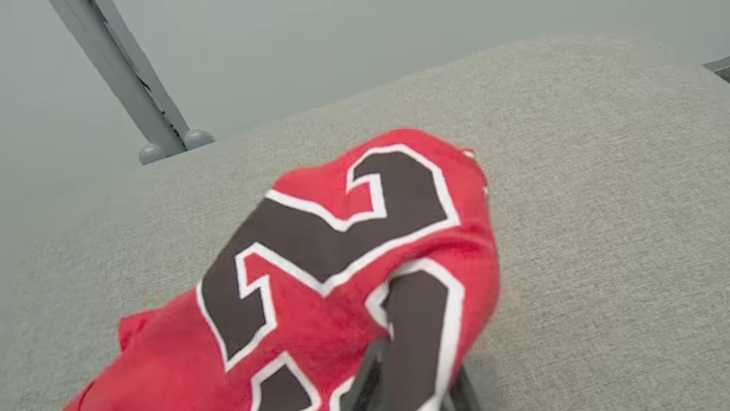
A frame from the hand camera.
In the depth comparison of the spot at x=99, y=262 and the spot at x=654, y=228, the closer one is the spot at x=654, y=228.
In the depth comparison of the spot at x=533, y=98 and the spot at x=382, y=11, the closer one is the spot at x=533, y=98.
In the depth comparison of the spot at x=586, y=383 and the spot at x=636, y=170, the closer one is the spot at x=586, y=383.
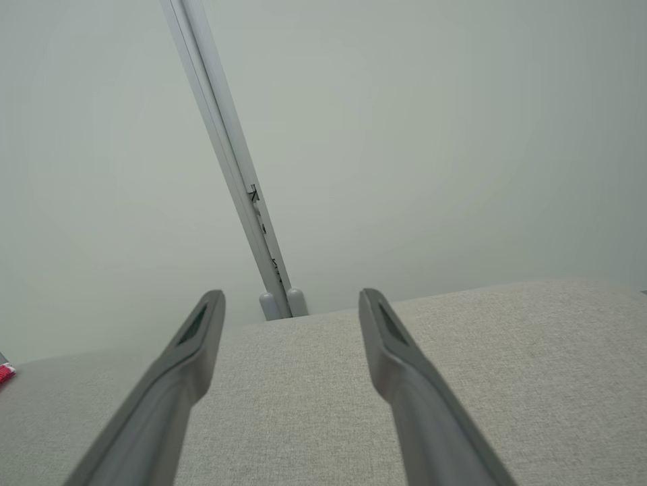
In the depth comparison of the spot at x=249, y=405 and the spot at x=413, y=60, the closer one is the spot at x=249, y=405.
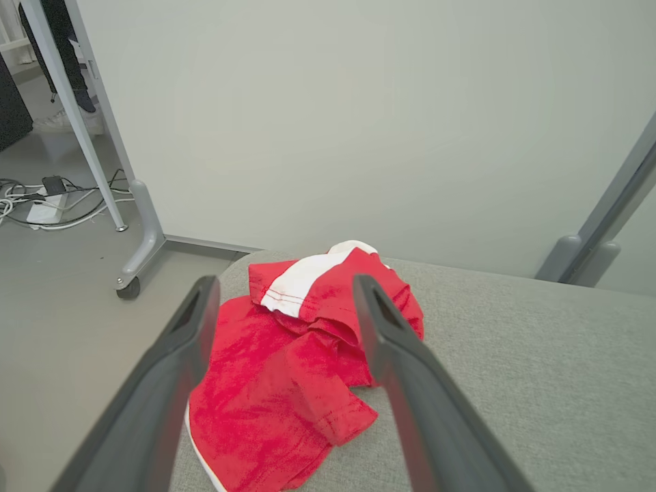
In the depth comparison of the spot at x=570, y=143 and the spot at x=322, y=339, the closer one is the spot at x=322, y=339.
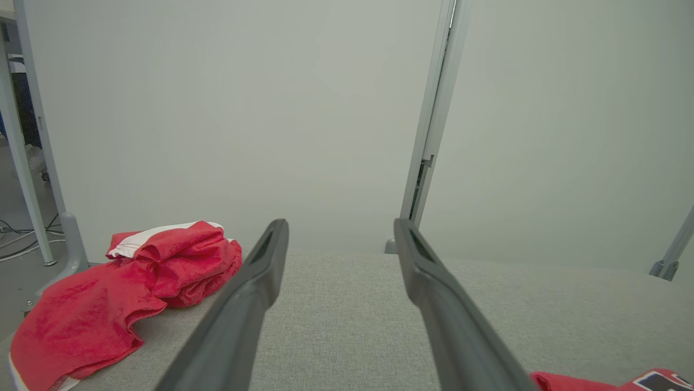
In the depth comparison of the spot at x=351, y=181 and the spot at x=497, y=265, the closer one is the spot at x=497, y=265.
